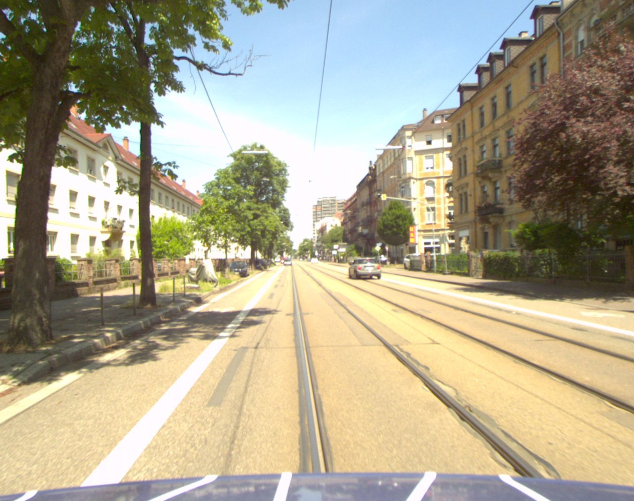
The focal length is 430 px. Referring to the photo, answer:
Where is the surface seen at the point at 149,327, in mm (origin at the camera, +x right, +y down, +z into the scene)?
(-4375, 2010, 10680)

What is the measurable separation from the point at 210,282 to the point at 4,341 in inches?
561

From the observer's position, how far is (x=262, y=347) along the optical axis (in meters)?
7.96

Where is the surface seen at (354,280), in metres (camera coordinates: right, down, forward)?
(2.50, 2.11, 30.20)

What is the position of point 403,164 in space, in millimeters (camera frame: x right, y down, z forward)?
(12520, -12643, 64540)

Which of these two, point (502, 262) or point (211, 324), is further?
point (502, 262)

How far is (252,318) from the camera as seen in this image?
11.8 metres

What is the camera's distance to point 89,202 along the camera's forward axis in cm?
3015

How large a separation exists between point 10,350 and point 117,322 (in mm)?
4287

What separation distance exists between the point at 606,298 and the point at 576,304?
1550mm

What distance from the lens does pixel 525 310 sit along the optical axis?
12.6 m

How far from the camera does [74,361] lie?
22.4 ft

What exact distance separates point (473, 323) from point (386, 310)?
286cm

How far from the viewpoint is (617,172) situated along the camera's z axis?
13.1 m

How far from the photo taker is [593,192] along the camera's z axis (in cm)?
1465

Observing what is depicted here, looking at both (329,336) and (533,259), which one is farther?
(533,259)

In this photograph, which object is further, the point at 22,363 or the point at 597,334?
the point at 597,334

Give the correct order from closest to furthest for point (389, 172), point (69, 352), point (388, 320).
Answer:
1. point (69, 352)
2. point (388, 320)
3. point (389, 172)

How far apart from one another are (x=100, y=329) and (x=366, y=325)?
624 centimetres

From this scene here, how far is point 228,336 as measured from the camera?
9299mm

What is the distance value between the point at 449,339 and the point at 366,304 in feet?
20.7

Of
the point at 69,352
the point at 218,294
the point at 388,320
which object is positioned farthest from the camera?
the point at 218,294

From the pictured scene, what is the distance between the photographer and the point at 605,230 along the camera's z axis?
14.7m
